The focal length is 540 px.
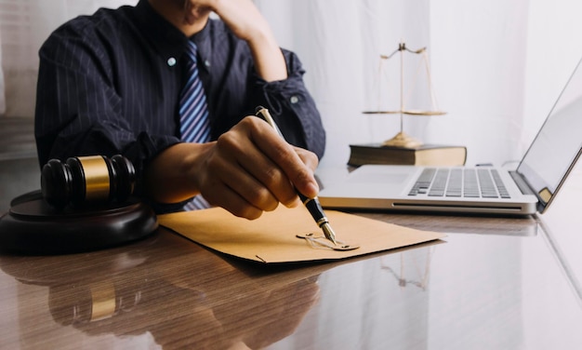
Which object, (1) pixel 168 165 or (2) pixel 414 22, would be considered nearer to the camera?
(1) pixel 168 165

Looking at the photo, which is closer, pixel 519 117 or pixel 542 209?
pixel 542 209

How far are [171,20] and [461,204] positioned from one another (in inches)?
28.0

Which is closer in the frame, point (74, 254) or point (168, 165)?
point (74, 254)

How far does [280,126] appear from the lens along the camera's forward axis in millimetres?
1168

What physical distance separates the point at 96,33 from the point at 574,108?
870mm

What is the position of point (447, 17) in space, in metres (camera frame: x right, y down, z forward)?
(0.38, -0.39, 1.32)

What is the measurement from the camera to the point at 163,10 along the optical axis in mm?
1098

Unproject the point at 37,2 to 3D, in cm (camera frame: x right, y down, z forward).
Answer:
(-57, -39, 122)

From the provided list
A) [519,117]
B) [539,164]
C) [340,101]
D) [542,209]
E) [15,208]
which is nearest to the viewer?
[15,208]

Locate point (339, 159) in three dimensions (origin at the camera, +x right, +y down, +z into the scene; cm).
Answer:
(14, -4, 154)

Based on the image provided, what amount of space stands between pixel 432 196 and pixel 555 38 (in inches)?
28.6

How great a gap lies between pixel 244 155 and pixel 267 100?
1.96 ft

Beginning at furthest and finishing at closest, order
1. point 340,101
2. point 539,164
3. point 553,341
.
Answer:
point 340,101 > point 539,164 > point 553,341

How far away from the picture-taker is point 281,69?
1218 mm

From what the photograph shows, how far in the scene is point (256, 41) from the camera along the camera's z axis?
3.80 ft

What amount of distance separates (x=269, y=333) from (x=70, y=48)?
2.69 ft

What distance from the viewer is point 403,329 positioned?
336 millimetres

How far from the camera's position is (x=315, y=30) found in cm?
152

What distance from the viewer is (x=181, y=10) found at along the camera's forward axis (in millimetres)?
1099

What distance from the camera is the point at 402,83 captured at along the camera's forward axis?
1330 mm

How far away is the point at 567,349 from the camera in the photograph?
309 millimetres

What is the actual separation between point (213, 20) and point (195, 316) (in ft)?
3.60
